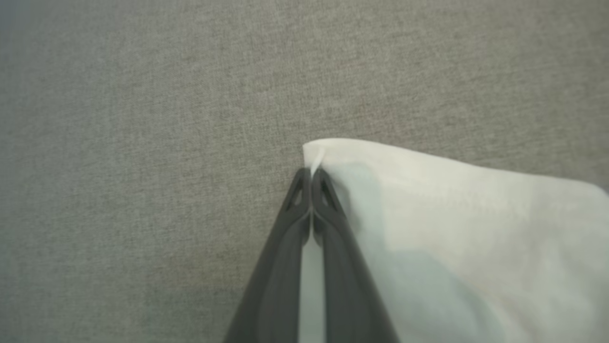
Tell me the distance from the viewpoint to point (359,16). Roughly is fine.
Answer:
Approximately 12 centimetres.
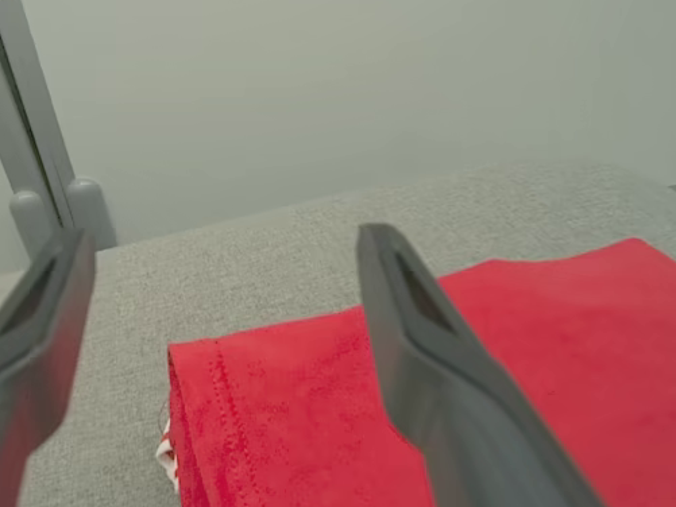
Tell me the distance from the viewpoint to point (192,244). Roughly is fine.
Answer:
Approximately 43 centimetres.
